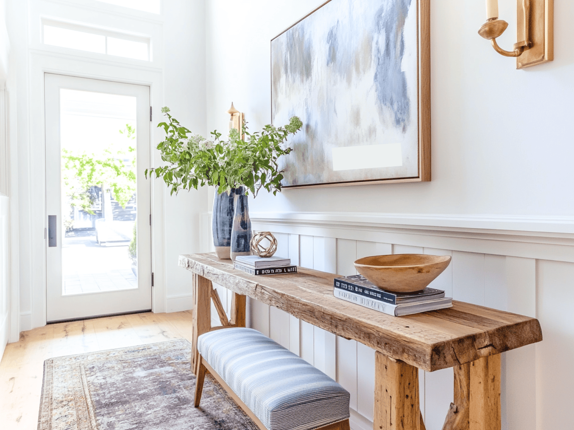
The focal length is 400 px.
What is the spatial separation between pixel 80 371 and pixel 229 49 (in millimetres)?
2419

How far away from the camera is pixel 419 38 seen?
4.44 feet

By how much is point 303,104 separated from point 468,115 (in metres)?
0.93

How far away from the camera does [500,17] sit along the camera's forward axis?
3.73 feet

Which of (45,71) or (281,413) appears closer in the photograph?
(281,413)

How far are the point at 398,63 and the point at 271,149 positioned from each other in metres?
0.79

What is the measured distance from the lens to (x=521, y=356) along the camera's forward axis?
1098mm

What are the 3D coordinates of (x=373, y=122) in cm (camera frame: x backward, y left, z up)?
(-157, -34, 36)

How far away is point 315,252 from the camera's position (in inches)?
76.7

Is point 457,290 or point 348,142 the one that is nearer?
point 457,290

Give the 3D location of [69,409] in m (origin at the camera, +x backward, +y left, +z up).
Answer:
(-1.92, 1.03, -0.92)

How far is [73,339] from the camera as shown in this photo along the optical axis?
9.55 ft

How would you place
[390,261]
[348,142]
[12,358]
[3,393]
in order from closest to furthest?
1. [390,261]
2. [348,142]
3. [3,393]
4. [12,358]

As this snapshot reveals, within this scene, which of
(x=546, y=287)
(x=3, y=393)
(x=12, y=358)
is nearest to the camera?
(x=546, y=287)

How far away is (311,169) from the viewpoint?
1.94 metres

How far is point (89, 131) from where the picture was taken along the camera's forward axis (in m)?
3.38

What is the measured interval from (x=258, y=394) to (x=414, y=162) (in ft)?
3.02

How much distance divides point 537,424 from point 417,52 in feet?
3.80

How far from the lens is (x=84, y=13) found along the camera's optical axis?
328 centimetres

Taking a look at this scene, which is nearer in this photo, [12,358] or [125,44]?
[12,358]

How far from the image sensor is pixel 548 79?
3.39ft

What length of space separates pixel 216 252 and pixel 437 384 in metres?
1.31

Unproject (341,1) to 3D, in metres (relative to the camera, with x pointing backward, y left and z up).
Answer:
(-1.72, -0.23, 0.91)
